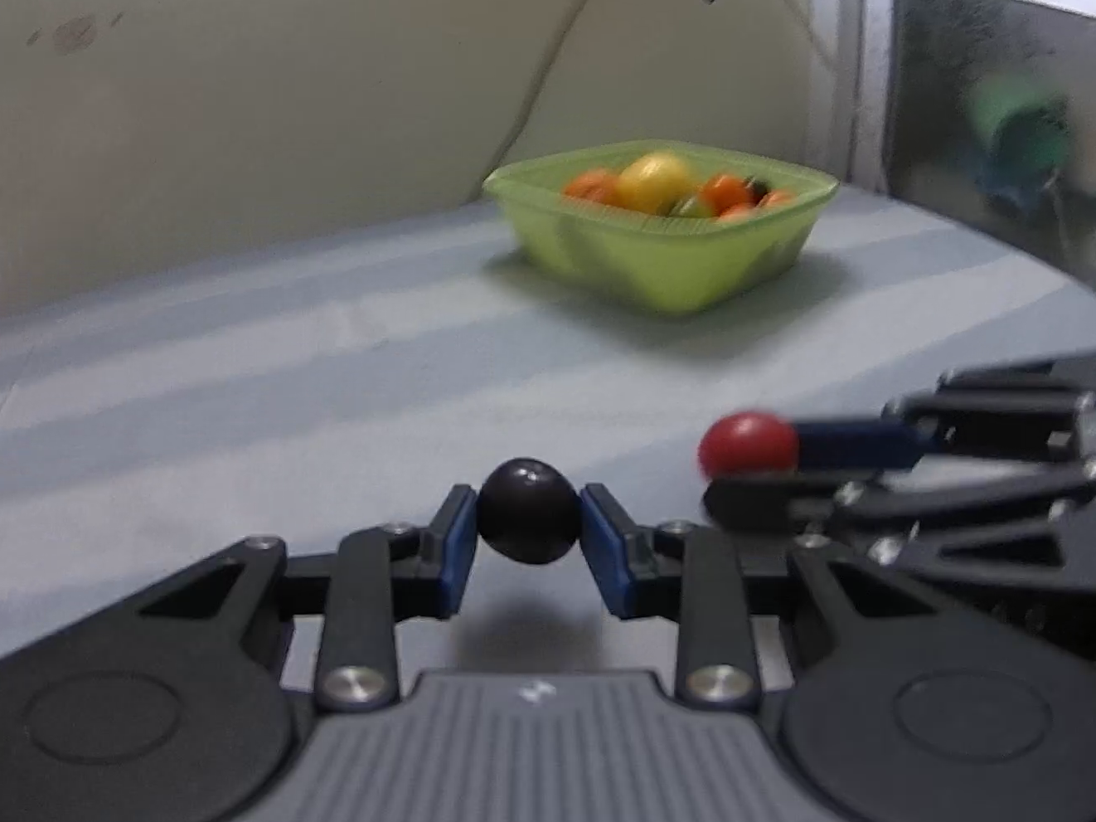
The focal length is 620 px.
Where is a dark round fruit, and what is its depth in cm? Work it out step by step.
Location: (528, 508)
Endpoints: (484, 482), (575, 543)
Size in the image = sqrt((575 - 484)^2 + (543 - 482)^2) = 110 px
Actual size: about 2.6 cm
Distance = focal length * actual size / size in the image = 620 * 2.6 / 110 = 14.7 cm
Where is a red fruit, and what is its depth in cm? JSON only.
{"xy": [748, 444], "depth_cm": 16.9}
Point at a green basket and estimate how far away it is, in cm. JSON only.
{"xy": [696, 276], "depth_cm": 28.6}
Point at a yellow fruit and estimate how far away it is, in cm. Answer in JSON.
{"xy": [657, 181], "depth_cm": 32.4}
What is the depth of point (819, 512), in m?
0.134
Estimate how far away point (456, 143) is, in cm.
51.3
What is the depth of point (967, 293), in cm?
32.1
